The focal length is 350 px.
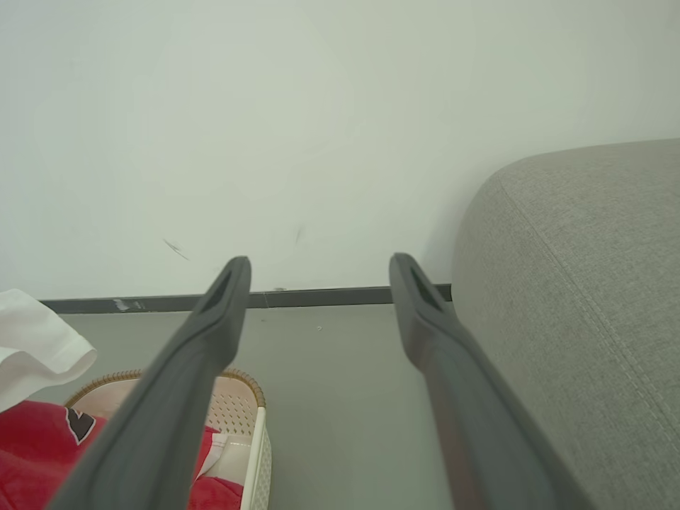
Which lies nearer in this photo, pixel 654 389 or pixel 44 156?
pixel 654 389

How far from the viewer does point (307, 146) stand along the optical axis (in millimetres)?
525

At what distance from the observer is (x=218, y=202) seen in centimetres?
59.2

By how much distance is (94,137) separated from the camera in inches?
20.54

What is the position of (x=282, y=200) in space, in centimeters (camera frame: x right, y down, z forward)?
(-9.7, -9.3, 58.5)

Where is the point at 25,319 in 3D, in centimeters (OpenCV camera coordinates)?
(-24.6, 5.1, 24.5)

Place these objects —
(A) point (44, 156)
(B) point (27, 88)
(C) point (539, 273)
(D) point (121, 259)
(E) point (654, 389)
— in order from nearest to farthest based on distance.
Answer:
(E) point (654, 389) → (C) point (539, 273) → (B) point (27, 88) → (A) point (44, 156) → (D) point (121, 259)

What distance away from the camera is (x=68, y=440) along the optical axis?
24.9 cm

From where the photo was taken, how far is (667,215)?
0.292 meters

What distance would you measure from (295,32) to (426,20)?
0.516 ft

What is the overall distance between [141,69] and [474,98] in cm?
45.7

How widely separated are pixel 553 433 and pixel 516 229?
18.4cm

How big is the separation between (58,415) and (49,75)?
49.5 cm

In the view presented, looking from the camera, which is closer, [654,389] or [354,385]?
[654,389]

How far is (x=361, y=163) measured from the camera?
1.773ft

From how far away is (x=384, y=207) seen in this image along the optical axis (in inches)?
23.15

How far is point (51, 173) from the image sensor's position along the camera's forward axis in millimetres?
560

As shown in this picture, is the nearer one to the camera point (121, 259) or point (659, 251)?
point (659, 251)

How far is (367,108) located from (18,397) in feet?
1.587

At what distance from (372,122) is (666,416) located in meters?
0.427

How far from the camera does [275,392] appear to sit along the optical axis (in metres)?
0.595

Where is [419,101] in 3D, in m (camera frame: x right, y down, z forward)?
(0.106, -0.206, 0.480)

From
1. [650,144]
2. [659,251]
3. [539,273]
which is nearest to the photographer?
[659,251]
